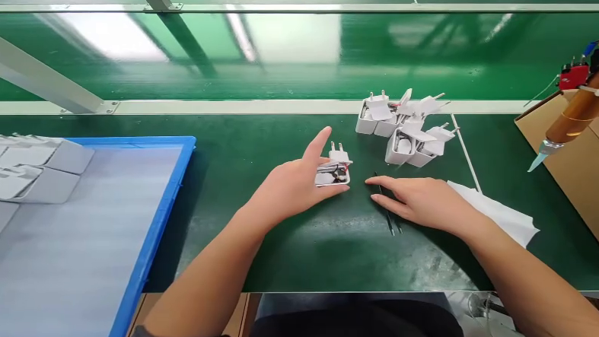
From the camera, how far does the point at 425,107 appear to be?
0.34 metres

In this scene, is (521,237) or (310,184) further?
(521,237)

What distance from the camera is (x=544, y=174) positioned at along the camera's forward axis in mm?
352

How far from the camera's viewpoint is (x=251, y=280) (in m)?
0.36

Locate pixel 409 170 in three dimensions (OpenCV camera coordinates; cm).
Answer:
(18.8, 0.5, 40.5)

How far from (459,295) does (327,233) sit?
2.810 feet

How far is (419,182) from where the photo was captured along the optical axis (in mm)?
297

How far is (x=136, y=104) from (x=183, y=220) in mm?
312

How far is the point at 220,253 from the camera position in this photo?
0.28 meters

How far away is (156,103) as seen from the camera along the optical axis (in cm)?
48.6

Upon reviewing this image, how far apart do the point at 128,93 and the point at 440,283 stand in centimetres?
68.3

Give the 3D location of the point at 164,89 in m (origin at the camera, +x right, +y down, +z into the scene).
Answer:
(-0.272, -0.214, 0.521)

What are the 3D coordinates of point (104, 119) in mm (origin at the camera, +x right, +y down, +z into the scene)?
(-362, -124, 501)

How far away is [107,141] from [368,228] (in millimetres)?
440

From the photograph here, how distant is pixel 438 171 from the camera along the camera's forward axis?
41.0 cm

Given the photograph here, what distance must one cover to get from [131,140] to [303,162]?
308 millimetres

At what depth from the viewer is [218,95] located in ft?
1.59

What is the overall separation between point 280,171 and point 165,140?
0.771ft

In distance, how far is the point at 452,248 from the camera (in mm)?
325
